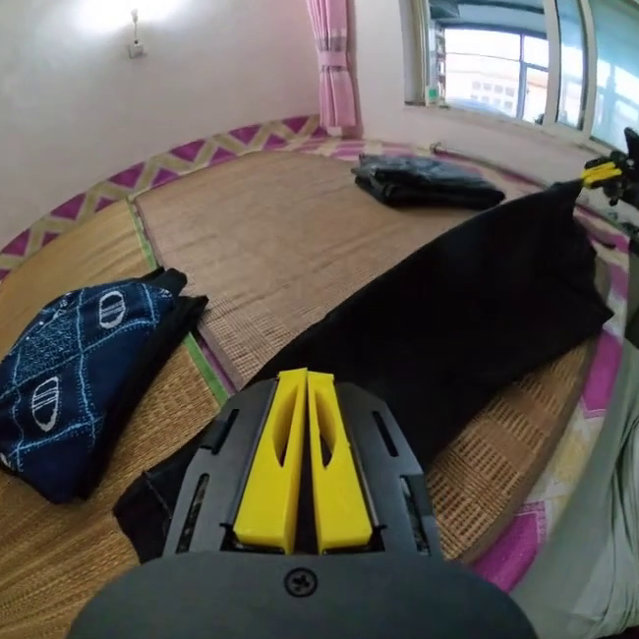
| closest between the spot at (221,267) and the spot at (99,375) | spot at (99,375) |
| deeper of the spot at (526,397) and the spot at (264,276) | spot at (264,276) |
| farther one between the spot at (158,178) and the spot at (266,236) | spot at (158,178) |
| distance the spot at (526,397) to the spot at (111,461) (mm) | 573 |
